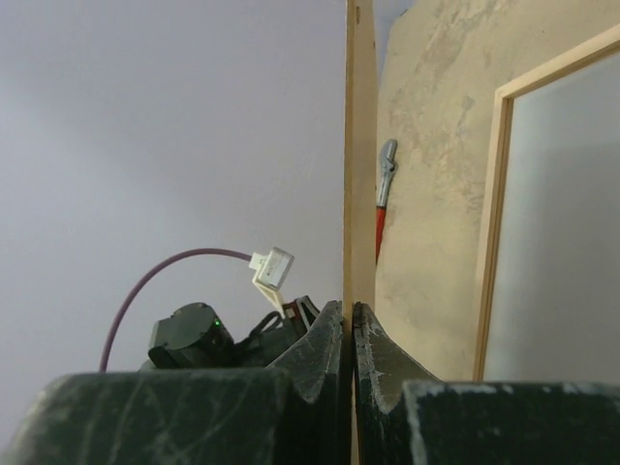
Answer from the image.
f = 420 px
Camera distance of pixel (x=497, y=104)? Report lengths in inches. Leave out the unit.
17.8
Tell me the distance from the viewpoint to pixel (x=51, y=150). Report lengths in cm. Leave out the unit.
77.2
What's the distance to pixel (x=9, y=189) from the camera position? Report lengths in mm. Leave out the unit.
760
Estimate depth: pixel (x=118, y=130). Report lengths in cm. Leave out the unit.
79.3
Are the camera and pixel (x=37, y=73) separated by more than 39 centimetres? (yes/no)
Yes.
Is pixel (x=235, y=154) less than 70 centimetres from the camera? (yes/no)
No.
